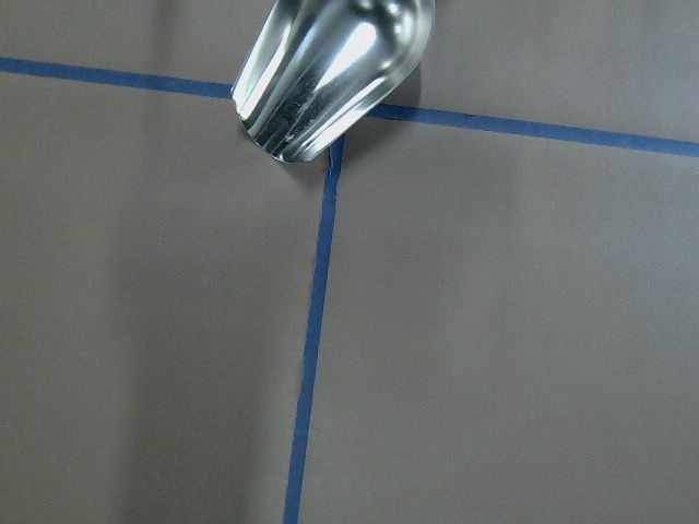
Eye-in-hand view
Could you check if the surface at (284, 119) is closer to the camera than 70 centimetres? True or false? true
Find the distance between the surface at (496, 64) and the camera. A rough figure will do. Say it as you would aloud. thirty-five centimetres
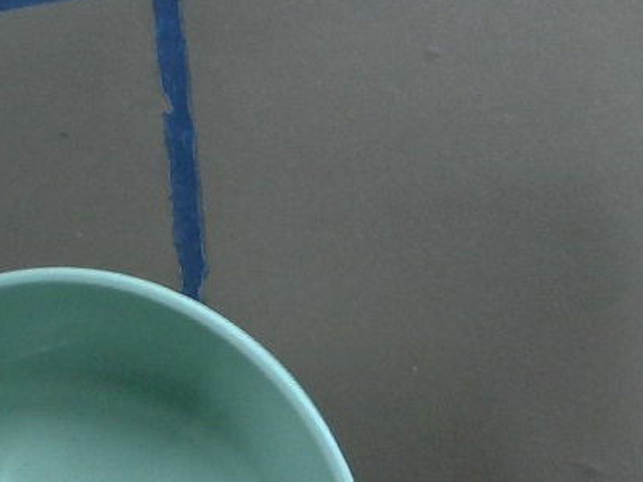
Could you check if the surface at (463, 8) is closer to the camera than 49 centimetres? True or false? true
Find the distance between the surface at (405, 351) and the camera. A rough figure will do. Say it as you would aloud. twenty-two centimetres
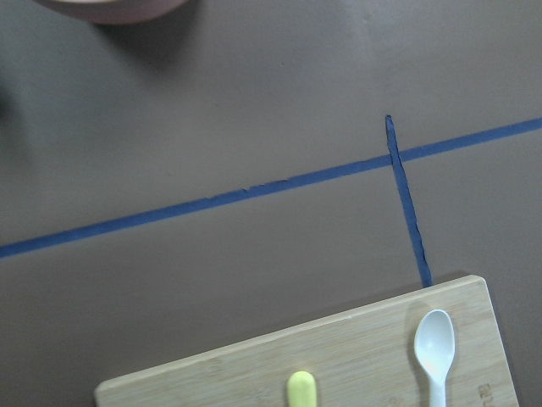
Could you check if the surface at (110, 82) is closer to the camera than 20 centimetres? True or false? false
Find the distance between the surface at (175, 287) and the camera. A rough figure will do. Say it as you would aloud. thirty-three centimetres
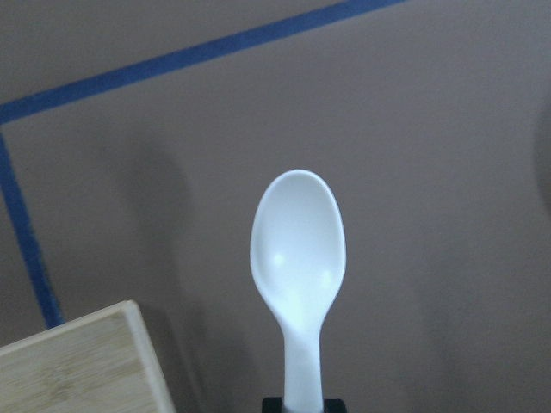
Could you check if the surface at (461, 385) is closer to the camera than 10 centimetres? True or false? false
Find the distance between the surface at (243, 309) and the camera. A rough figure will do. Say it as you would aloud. twenty-four centimetres
